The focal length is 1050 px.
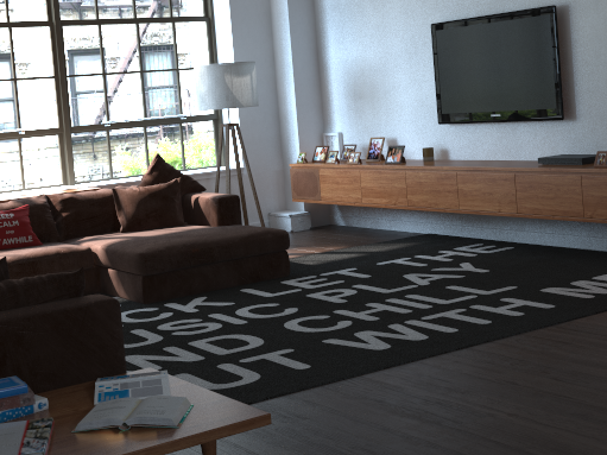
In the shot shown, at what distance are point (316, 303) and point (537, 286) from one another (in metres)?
1.31

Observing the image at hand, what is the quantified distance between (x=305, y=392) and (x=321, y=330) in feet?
3.63

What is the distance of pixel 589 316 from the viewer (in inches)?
216

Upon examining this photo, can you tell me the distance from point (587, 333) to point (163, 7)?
5850mm

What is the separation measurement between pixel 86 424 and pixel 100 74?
6.44 m

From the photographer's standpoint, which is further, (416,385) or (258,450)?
(416,385)

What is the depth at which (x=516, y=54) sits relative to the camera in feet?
25.3

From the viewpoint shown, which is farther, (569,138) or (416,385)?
(569,138)

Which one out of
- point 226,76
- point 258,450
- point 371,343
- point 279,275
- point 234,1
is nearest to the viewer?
point 258,450

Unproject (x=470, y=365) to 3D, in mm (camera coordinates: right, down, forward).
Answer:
(742, 607, 4740)

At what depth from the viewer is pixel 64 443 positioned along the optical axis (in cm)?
322

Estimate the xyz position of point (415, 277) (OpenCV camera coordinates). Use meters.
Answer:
(0.73, 0.32, 6.93)

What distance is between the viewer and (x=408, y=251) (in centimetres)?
804

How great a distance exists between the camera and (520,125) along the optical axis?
7875 mm

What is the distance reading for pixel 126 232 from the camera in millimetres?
7855

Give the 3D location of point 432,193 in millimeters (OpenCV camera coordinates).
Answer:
(994, -267, 8107)

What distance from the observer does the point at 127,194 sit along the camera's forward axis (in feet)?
26.0

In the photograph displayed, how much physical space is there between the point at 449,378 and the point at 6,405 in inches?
75.6

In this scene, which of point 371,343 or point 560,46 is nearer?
point 371,343

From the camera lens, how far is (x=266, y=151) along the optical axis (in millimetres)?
9968

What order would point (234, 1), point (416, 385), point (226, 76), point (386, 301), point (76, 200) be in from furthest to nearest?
point (234, 1) > point (226, 76) > point (76, 200) > point (386, 301) > point (416, 385)

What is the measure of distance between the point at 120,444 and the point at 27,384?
0.78 m

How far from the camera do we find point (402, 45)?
8859 millimetres
